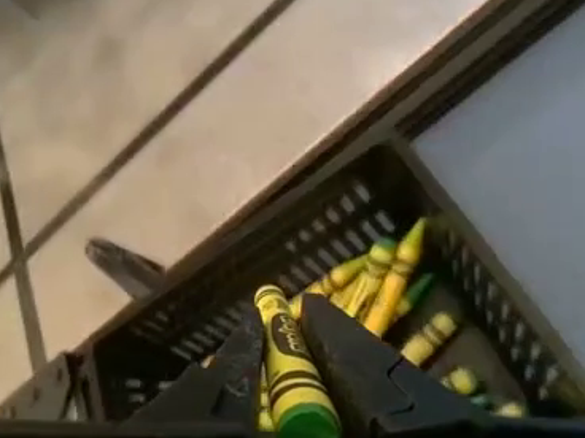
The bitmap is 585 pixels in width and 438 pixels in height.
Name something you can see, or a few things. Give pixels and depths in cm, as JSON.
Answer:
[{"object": "yellow crayon", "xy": [283, 365], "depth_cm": 8.3}]

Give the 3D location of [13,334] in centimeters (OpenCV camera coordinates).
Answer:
(-93.3, 38.5, 159.3)

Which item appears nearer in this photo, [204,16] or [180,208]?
[180,208]

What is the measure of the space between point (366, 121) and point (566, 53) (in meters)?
0.080

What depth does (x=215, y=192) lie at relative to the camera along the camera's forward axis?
1.449m

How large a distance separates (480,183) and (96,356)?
6.78 inches

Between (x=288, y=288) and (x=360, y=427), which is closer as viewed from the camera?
(x=360, y=427)

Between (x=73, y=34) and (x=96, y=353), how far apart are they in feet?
7.760

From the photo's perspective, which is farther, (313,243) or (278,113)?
(278,113)

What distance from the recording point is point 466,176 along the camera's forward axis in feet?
0.722

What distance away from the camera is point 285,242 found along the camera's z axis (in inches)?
8.07

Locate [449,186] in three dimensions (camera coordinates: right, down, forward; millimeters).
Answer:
(63, -13, 222)

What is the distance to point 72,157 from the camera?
1.827 meters

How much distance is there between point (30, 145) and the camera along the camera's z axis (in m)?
2.013

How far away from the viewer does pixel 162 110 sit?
5.525ft

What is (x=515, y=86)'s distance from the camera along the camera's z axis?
22.7 centimetres

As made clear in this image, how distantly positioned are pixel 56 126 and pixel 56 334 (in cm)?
89.9

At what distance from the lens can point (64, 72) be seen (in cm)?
211.4
